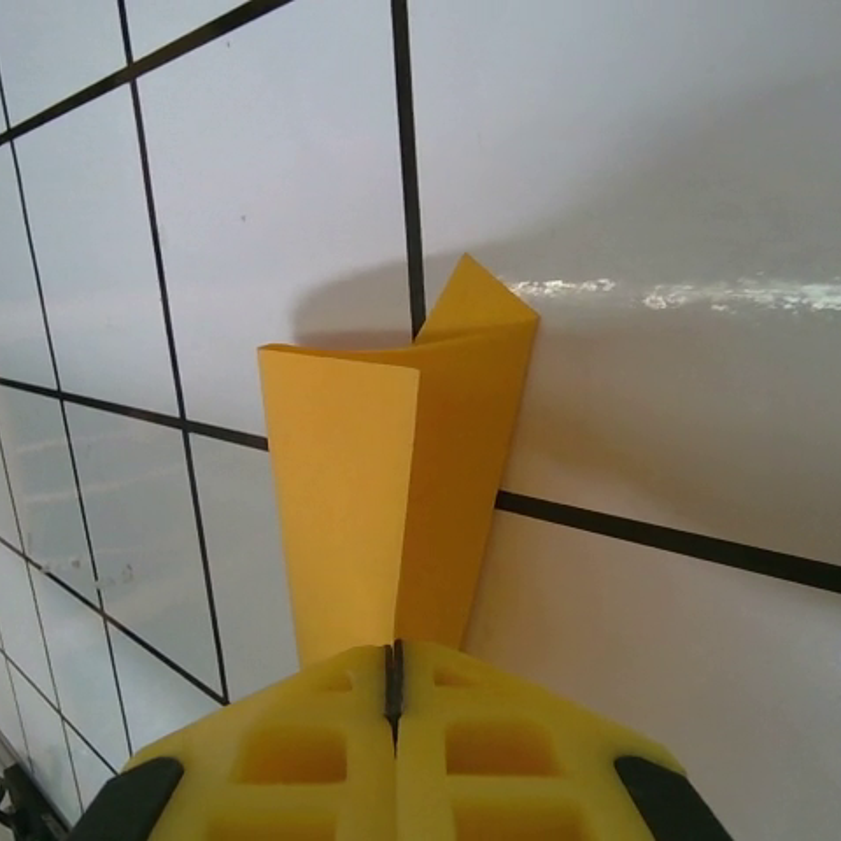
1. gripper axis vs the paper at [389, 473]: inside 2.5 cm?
Yes.
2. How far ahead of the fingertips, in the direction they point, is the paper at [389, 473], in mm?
36 mm.
